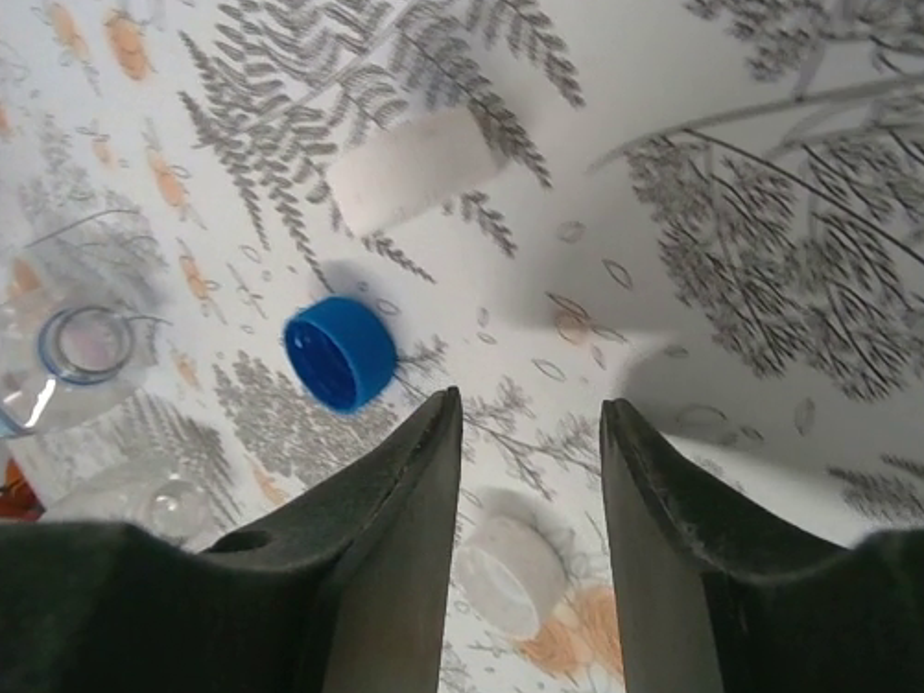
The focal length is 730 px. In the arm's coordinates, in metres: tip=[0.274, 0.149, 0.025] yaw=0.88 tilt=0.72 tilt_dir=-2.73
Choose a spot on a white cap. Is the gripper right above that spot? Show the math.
White cap: pixel (513, 572)
Where the gripper would land: (567, 378)
Error right in the image ≈ -0.005 m
Error up in the image ≈ -0.056 m
Image right, in the arm's axes = (cos(yaw), sin(yaw)) = (cos(0.88), sin(0.88)) = (0.637, 0.771)
Image up, in the arm's axes = (-sin(yaw), cos(yaw)) = (-0.771, 0.637)
Move = error right × image right + error up × image up = -0.005 × (0.637, 0.771) + (-0.056) × (-0.771, 0.637) = (0.040, -0.040) m
Goal = tip + move = (0.274, 0.149) + (0.040, -0.040) = (0.314, 0.109) m
Length of the move = √(0.040² + (-0.040)²) = 0.057 m
Lined up (within 0.02 m)? 0.057 ≥ 0.02, so no
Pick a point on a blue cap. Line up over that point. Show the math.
Blue cap: pixel (340, 354)
Where the gripper would land: (567, 378)
Error right in the image ≈ -0.071 m
Error up in the image ≈ -0.021 m, ignoring height (the point only appears above the landing spot because of the viewpoint)
Image right, in the arm's axes = (cos(yaw), sin(yaw)) = (cos(0.88), sin(0.88)) = (0.637, 0.771)
Image up, in the arm's axes = (-sin(yaw), cos(yaw)) = (-0.771, 0.637)
Move = error right × image right + error up × image up = -0.071 × (0.637, 0.771) + (-0.021) × (-0.771, 0.637) = (-0.029, -0.068) m
Goal = tip + move = (0.274, 0.149) + (-0.029, -0.068) = (0.245, 0.081) m
Length of the move = √((-0.029)² + (-0.068)²) = 0.074 m
Lined up before the move (within 0.02 m)? 0.074 ≥ 0.02, so no
